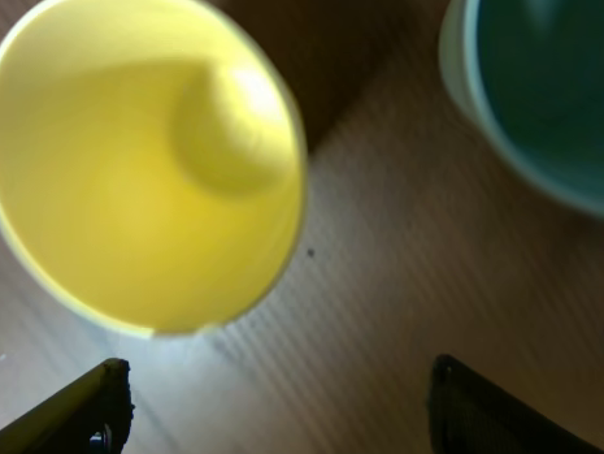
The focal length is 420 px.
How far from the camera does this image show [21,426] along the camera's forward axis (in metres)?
0.061

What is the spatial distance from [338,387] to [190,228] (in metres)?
0.111

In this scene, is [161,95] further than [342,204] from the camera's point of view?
No

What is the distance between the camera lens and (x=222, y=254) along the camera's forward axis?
132 millimetres

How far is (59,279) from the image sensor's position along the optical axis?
0.099 metres

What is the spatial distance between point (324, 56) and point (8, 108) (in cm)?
10.5

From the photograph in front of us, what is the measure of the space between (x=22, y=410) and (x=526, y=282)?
27.3 cm

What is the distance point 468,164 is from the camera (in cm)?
16.5

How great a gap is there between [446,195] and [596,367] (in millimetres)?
101

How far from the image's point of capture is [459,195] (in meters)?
0.169

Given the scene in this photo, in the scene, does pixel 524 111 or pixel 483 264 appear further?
pixel 483 264

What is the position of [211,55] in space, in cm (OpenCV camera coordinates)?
(-3.3, -6.1, 14.8)

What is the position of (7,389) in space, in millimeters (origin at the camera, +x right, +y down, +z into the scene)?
(-169, 93, 227)

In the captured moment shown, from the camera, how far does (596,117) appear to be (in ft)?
0.471

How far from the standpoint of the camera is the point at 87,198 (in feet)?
0.378

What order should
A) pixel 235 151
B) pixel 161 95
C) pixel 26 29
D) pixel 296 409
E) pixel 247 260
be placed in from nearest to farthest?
pixel 26 29, pixel 247 260, pixel 161 95, pixel 235 151, pixel 296 409

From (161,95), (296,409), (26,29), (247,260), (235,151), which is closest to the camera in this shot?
(26,29)

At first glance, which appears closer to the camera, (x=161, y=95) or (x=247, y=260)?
(x=247, y=260)

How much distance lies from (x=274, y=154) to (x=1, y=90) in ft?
0.310

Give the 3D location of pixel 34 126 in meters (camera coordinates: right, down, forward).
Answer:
(-0.068, -0.025, 0.101)

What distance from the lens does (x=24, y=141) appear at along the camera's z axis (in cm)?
9.9

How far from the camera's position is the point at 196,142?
165 millimetres
